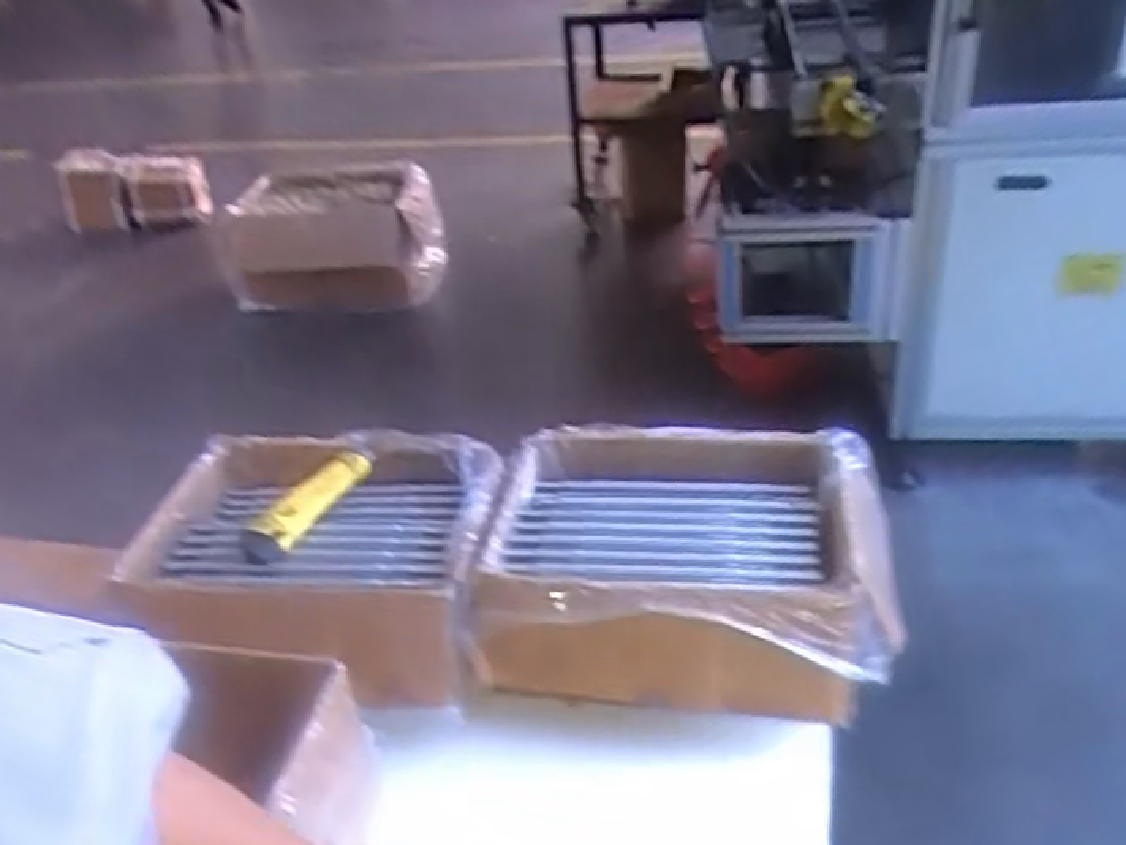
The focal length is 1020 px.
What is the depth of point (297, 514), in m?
0.853
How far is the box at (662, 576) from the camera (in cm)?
83.2
